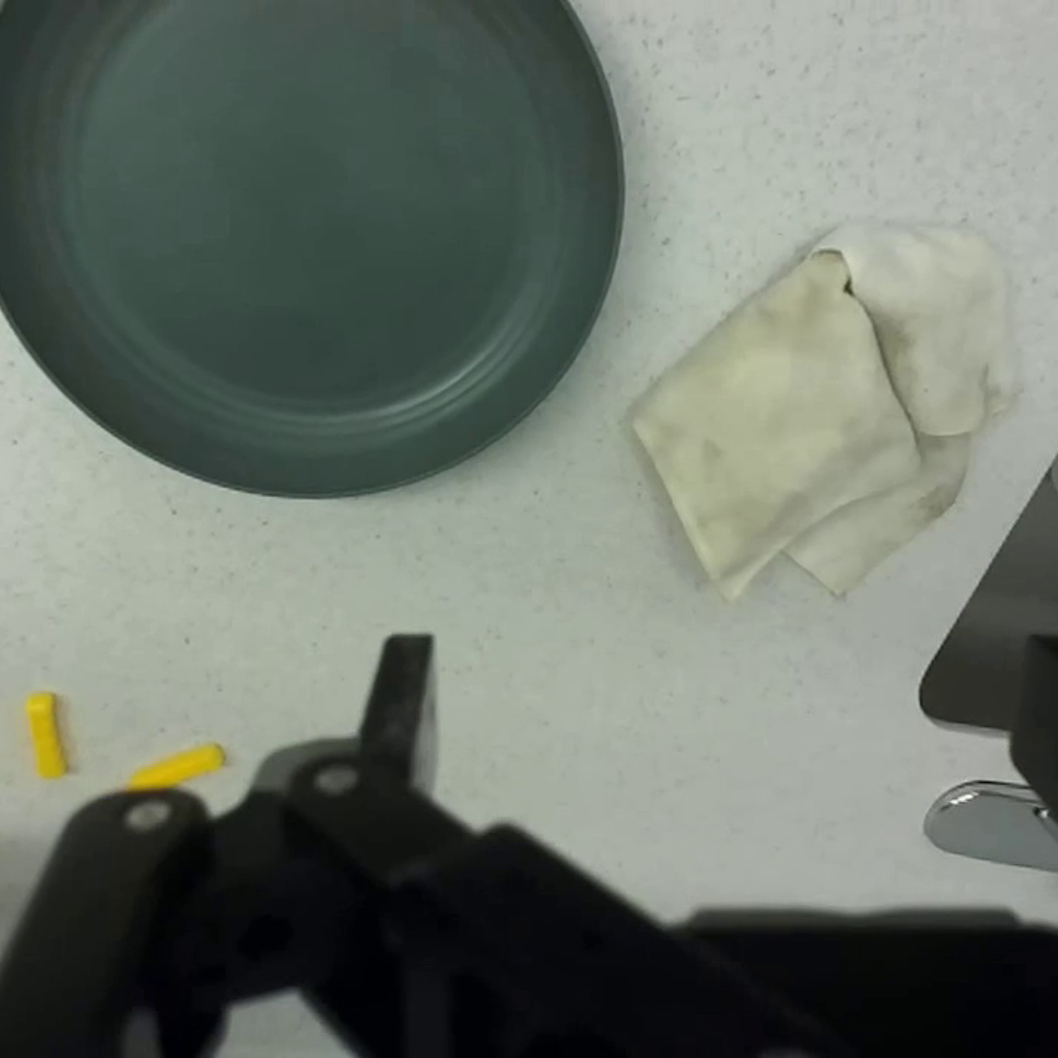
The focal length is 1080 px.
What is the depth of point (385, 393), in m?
0.500
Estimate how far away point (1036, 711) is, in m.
0.154
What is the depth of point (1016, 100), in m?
0.472
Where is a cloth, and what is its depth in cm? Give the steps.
Pixel: (805, 423)
Opposite edges: (688, 535), (1004, 276)
Size in pixels = √((1004 - 688)² + (535 - 276)²) = 409 px
Physical size ≈ 18.9 cm
Depth = focal length · physical size / size in pixels = 1080 · 18.9 / 409 = 49.9 cm
